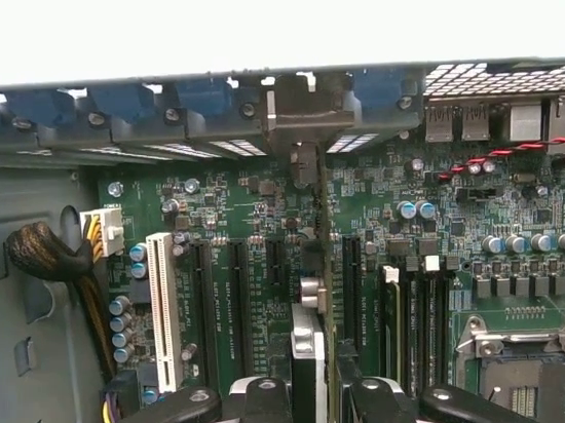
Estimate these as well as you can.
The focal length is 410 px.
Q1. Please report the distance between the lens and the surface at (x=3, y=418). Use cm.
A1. 15.7

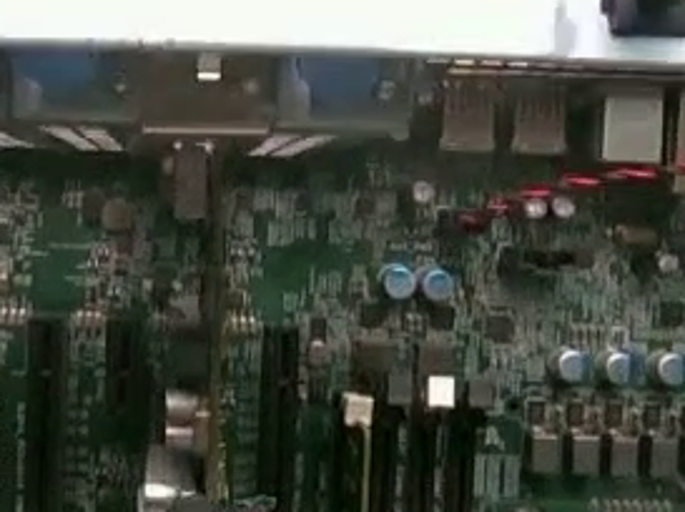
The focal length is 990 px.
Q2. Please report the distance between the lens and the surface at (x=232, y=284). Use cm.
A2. 26.1

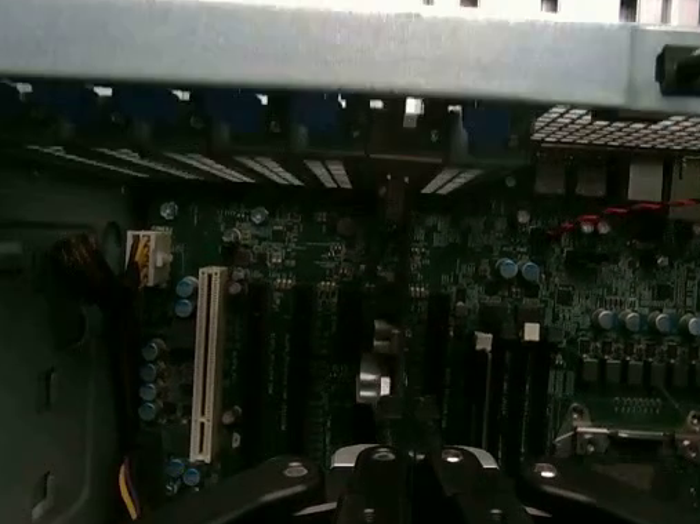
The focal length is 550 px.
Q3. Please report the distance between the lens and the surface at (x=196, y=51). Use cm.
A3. 9.9

